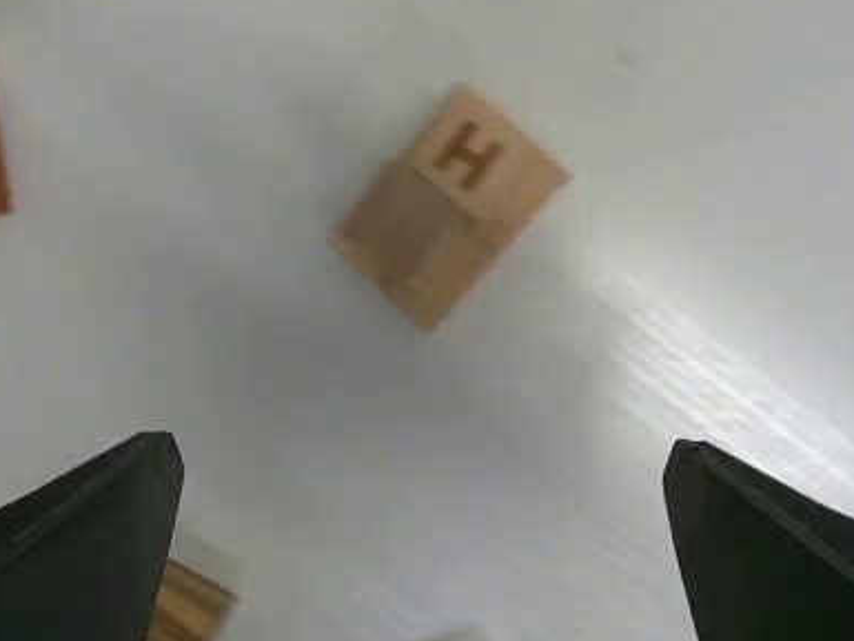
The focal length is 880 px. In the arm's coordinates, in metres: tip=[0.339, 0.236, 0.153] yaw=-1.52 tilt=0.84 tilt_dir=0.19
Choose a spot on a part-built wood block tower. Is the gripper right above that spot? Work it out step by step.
Part-built wood block tower: pixel (466, 187)
Going straight down, the gripper lands at: (492, 383)
Error right in the picture ≈ -0.005 m
Error up in the picture ≈ 0.065 m
Picture right, in the arm's axes = (cos(yaw), sin(yaw)) = (cos(-1.52), sin(-1.52)) = (0.051, -0.999)
Picture up, in the arm's axes = (-sin(yaw), cos(yaw)) = (0.999, 0.051)
Move = error right * picture right + error up * picture up = -0.005 * (0.051, -0.999) + 0.065 * (0.999, 0.051) = (0.065, 0.008) m
Goal = tip + move = (0.339, 0.236) + (0.065, 0.008) = (0.404, 0.244) m
Distance to move = sqrt(0.065^2 + 0.008^2) = 0.065 m
Lined up (within 0.02 m)? 0.065 >= 0.02, so no
